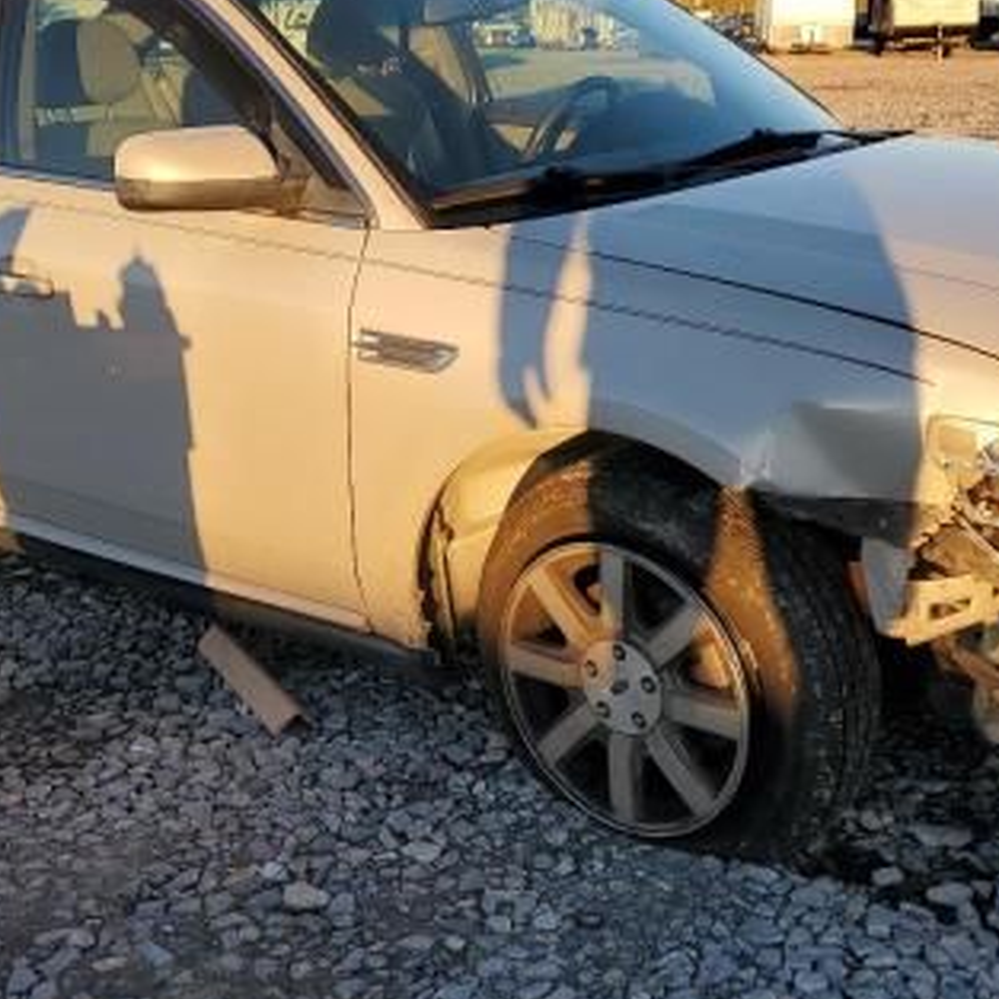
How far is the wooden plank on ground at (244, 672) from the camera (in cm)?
405.5
